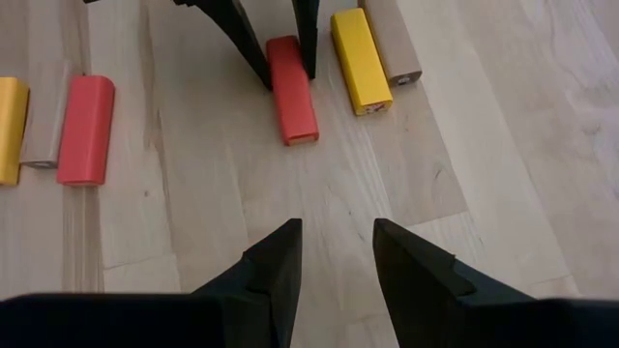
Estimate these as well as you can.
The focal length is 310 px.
[INFO] lateral and vertical end effector move to the yellow block at pixel column 360, row 61: right 0.022 m, up 0.054 m
[INFO] left or right from the fingertips to the red block at pixel column 82, row 158: left
[INFO] axial distance tip to the yellow block at pixel column 360, row 61: 0.129 m
